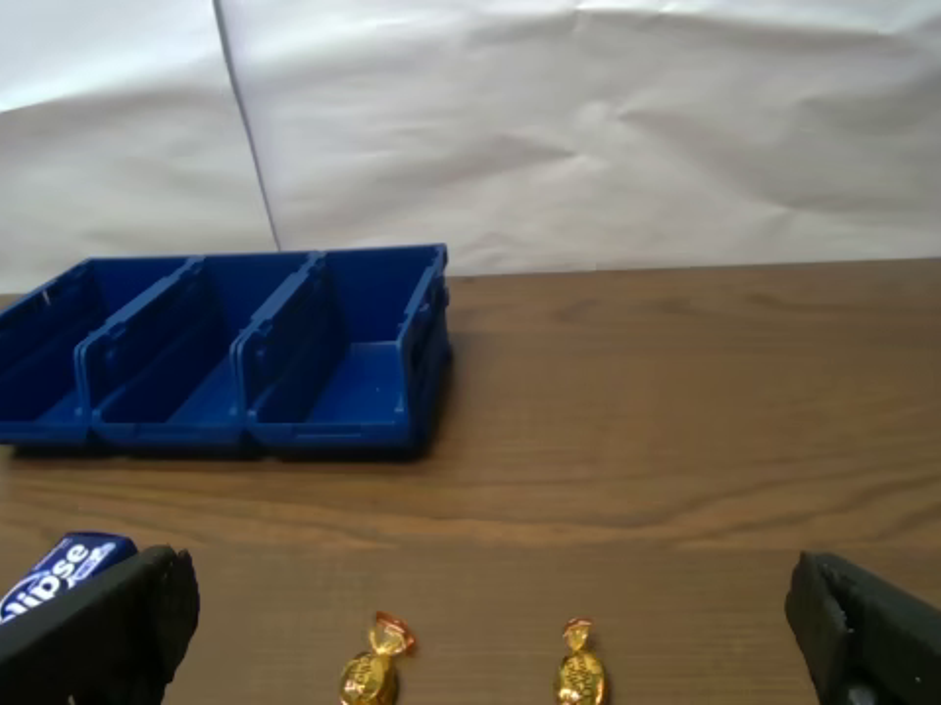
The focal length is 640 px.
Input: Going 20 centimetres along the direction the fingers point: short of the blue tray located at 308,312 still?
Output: Yes
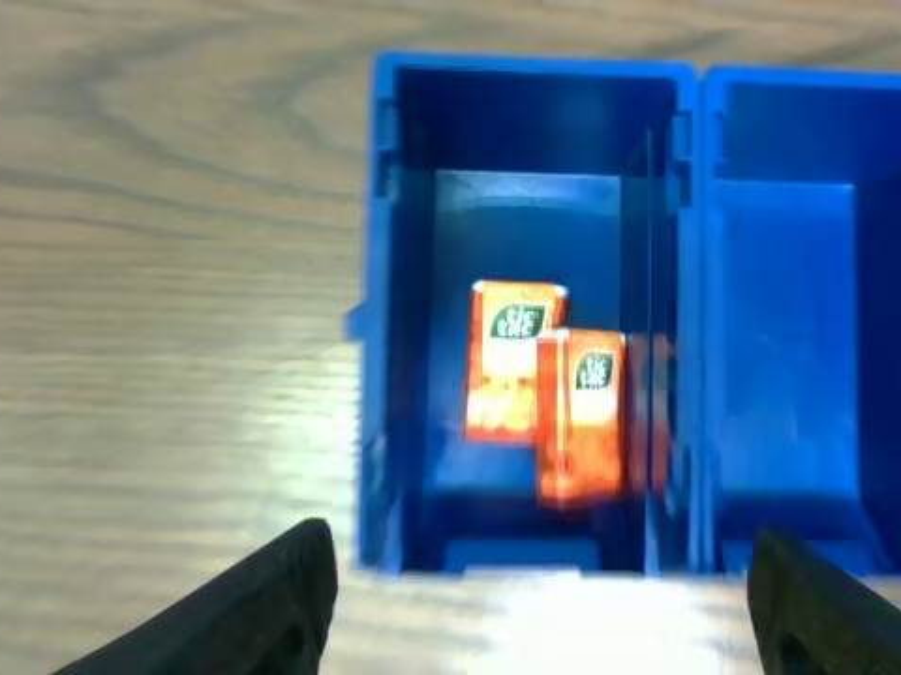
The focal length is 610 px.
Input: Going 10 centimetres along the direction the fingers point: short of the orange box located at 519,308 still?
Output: Yes
